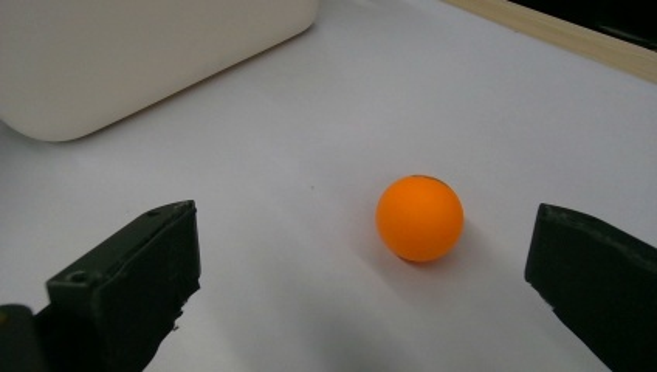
**Question:** If the wooden strip were stacked directly on top of the orange ball, which way would the wooden strip have to shift sideways in the image: left or right?
**Answer:** left

**Question:** Does the wooden strip come before or after the image centre in a right-to-left scan?
**Answer:** before

**Question:** Suppose a person claims the orange ball is farther from the lens than the wooden strip. Is that person right or wrong?
**Answer:** wrong

**Question:** In a re-render with exponential distance fog, which would show stronger contrast, the wooden strip or the orange ball?
**Answer:** the orange ball

